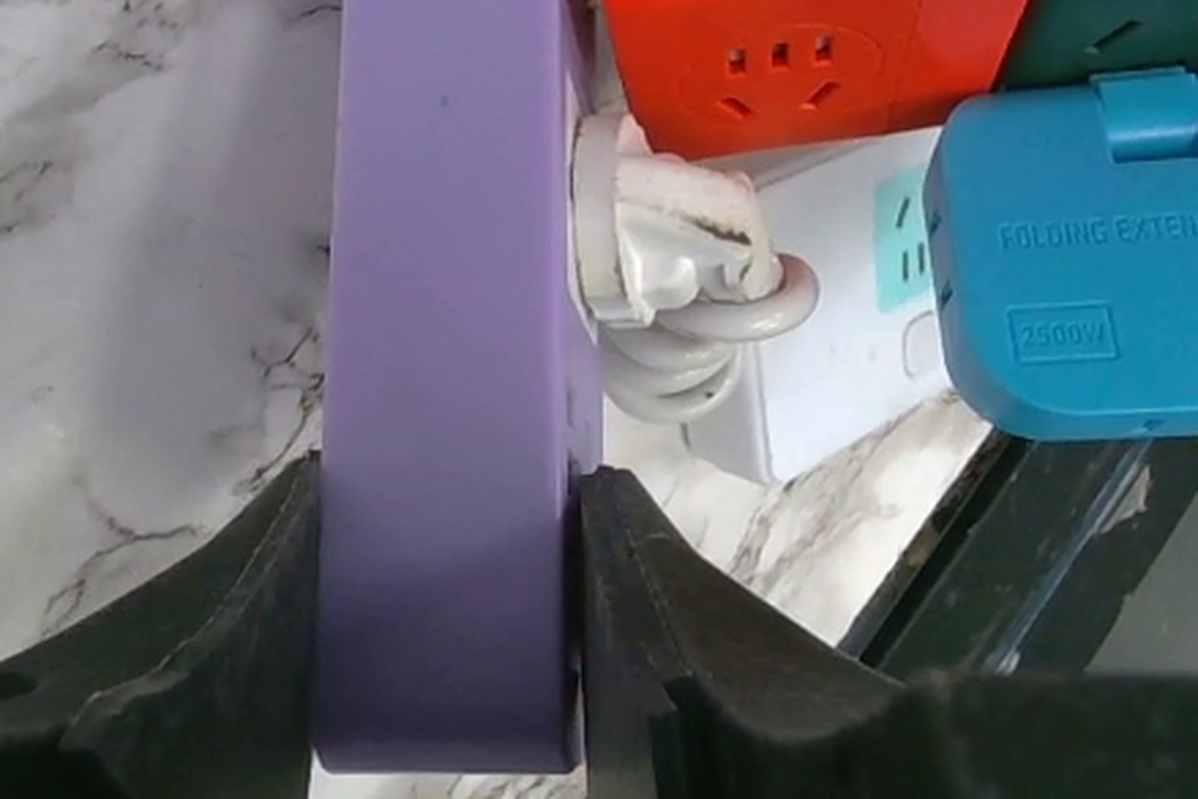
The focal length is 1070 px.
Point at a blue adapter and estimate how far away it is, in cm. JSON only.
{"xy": [1155, 235], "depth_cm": 15.4}
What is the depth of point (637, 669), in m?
0.081
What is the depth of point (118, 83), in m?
0.183
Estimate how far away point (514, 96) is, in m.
0.143
